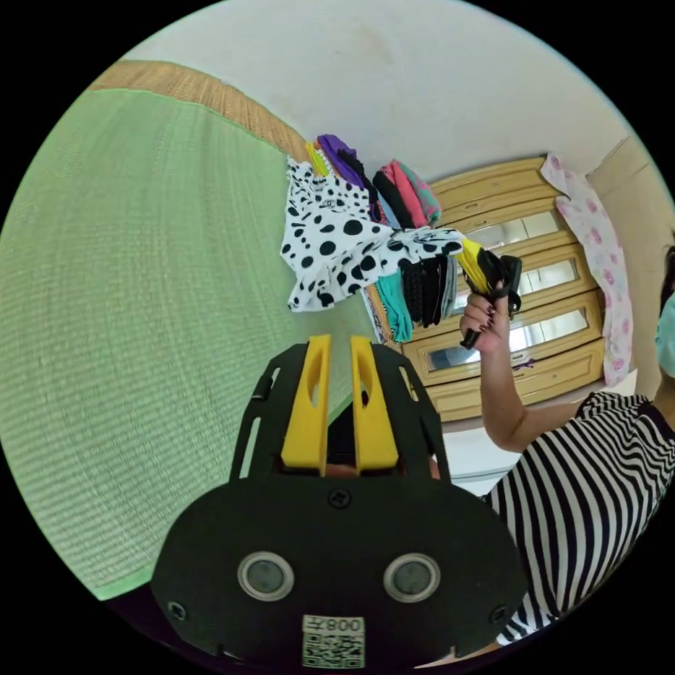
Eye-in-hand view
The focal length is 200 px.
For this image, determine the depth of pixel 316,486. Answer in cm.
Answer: roughly 4.9 centimeters
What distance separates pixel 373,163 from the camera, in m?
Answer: roughly 0.841 meters
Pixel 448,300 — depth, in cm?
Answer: roughly 82.2 centimeters
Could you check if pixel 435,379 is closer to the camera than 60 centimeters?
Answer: no
